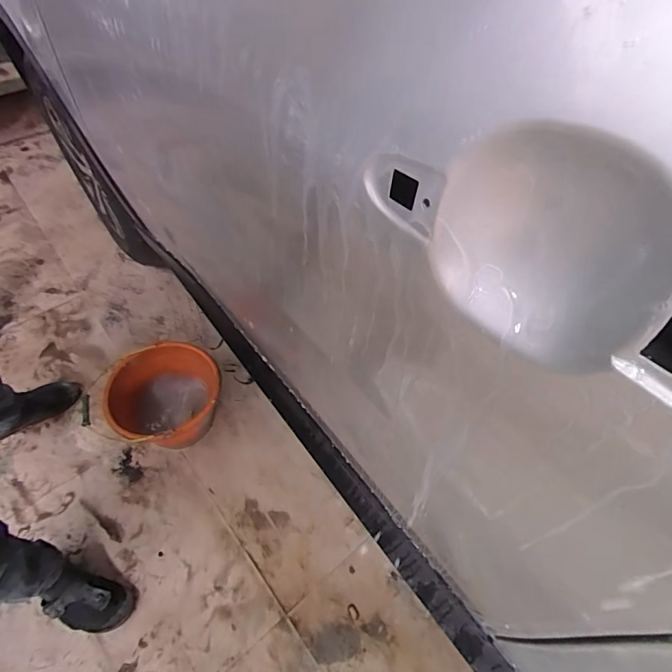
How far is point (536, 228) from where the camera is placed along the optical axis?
0.207 meters

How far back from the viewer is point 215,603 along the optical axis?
3.327 ft

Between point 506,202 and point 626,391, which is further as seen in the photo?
point 506,202

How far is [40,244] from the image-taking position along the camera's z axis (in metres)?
1.688

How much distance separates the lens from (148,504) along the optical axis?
1.122 m

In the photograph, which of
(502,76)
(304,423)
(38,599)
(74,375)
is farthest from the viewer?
(74,375)

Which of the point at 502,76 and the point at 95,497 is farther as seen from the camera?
the point at 95,497

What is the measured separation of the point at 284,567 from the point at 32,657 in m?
0.570

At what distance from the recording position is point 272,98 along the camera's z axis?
0.953 ft

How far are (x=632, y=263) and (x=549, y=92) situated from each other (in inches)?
3.10

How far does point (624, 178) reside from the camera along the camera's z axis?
16.1 cm

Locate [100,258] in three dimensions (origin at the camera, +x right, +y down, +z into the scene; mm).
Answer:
(-960, -317, 1690)

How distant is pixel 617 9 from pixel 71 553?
4.485ft

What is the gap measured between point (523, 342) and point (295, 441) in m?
1.098

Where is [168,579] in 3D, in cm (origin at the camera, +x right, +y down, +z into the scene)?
(-41.9, 61.1, 103.6)

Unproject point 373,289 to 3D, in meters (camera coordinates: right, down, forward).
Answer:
(0.029, -0.035, 0.316)

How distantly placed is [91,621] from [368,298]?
42.96 inches

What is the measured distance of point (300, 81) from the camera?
0.269m

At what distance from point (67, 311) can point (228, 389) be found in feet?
2.254

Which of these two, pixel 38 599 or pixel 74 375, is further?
pixel 74 375

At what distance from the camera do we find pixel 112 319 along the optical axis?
1487 millimetres

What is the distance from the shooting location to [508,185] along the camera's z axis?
0.202m

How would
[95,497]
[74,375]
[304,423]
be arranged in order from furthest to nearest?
1. [74,375]
2. [95,497]
3. [304,423]
